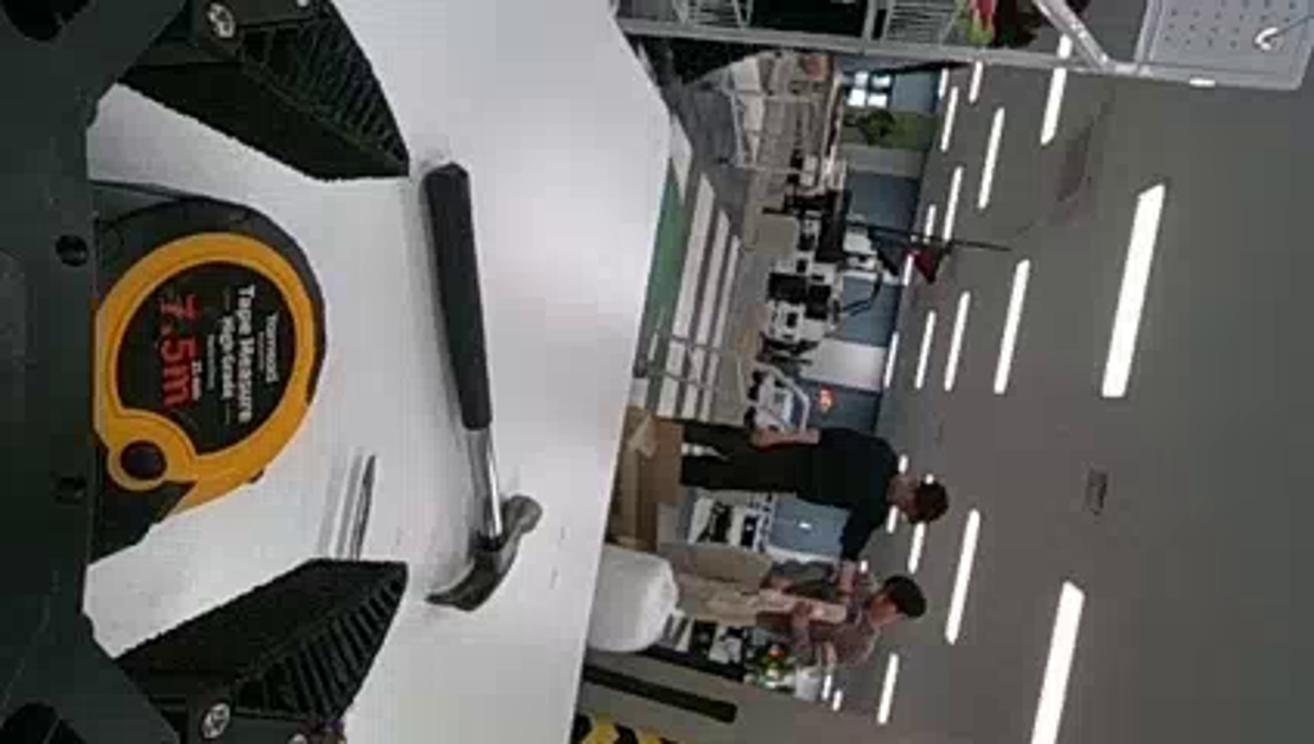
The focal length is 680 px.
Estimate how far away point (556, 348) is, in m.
0.483
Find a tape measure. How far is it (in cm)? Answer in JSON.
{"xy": [212, 302], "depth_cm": 15.5}
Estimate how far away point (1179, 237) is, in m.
3.644
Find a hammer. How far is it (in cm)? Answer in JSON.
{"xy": [512, 516], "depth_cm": 43.0}
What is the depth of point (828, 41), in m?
0.968
